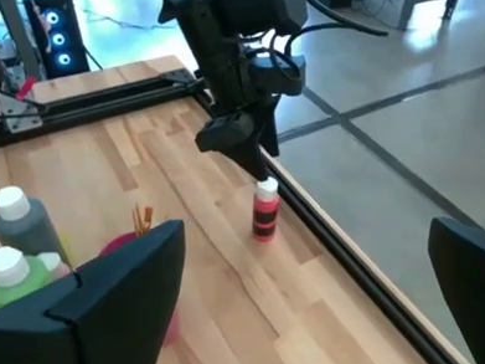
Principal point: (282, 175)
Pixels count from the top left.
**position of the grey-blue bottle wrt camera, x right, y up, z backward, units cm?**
[-25.1, -5.1, -39.2]

